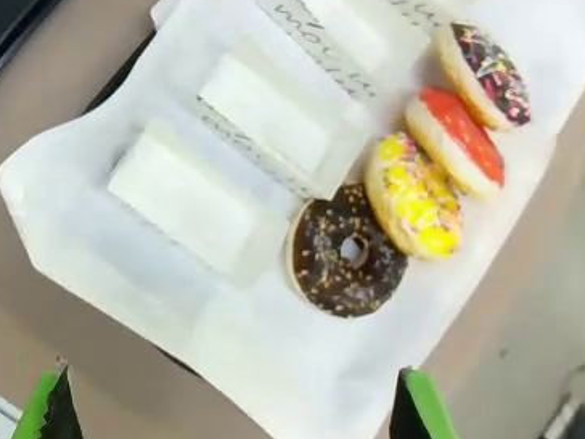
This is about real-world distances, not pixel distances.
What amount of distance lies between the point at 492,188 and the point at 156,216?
0.23 meters

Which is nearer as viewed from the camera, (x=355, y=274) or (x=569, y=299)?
(x=355, y=274)

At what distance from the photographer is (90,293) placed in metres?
0.34

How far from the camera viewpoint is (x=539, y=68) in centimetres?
45.6

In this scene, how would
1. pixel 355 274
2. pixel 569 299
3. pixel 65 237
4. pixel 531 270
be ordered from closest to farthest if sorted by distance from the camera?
pixel 65 237 < pixel 355 274 < pixel 531 270 < pixel 569 299

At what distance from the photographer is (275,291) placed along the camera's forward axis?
405mm

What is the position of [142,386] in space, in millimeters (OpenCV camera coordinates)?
(-106, 120, 394)

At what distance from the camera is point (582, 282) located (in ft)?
5.98

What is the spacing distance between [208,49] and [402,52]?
0.14 metres

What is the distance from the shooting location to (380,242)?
39.9cm

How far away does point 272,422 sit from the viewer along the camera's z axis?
38.9 centimetres

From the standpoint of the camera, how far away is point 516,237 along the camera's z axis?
19.29 inches

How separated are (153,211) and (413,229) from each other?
0.17 meters

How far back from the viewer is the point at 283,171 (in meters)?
0.38

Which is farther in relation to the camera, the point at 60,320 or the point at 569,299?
the point at 569,299

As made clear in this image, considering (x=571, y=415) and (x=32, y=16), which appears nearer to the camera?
(x=32, y=16)

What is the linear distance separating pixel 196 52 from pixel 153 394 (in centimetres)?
24.0

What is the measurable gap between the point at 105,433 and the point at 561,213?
0.44 m

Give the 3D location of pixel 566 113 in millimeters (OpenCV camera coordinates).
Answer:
(246, -93, 475)

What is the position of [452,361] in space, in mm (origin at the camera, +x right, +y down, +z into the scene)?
(138, 119, 475)

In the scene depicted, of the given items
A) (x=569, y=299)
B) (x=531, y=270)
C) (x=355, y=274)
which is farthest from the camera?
(x=569, y=299)

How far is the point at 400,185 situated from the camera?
379mm

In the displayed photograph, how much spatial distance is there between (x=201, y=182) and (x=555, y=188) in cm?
33.4
